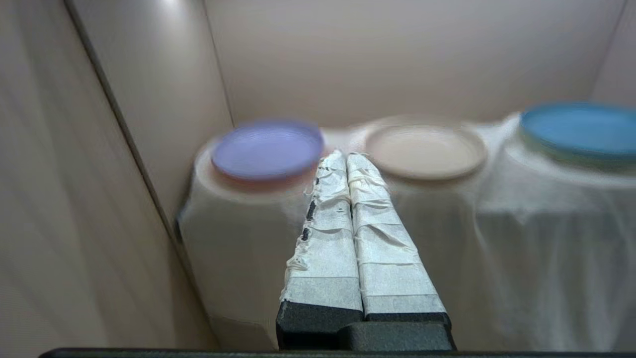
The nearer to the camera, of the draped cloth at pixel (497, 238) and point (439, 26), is the draped cloth at pixel (497, 238).
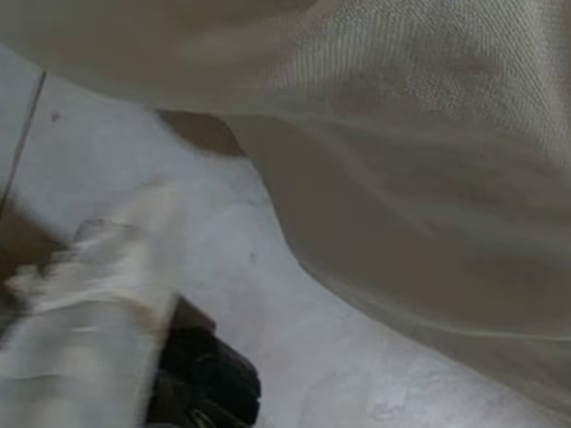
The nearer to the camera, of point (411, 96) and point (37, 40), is point (411, 96).
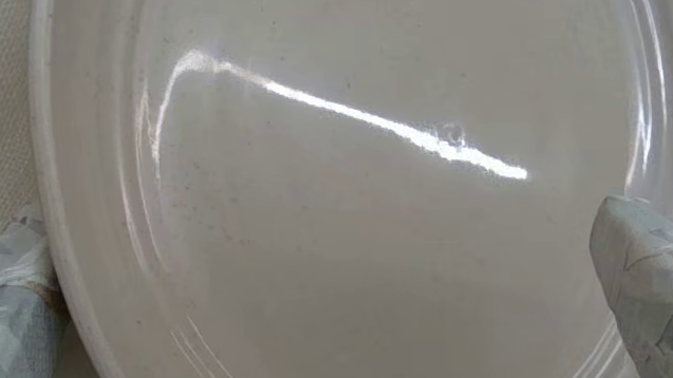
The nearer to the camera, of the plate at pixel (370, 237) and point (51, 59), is point (51, 59).
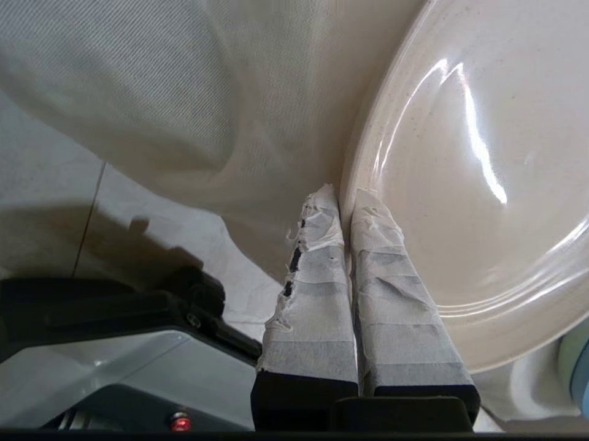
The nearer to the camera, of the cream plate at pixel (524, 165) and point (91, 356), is the cream plate at pixel (524, 165).
